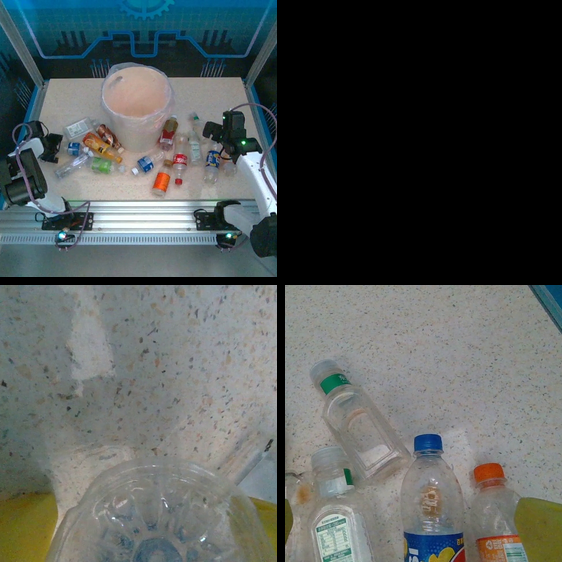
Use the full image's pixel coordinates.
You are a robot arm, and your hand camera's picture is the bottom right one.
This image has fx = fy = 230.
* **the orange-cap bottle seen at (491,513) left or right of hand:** Right
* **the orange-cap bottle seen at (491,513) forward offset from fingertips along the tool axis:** 0.08 meters
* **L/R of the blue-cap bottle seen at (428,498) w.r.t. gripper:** Right
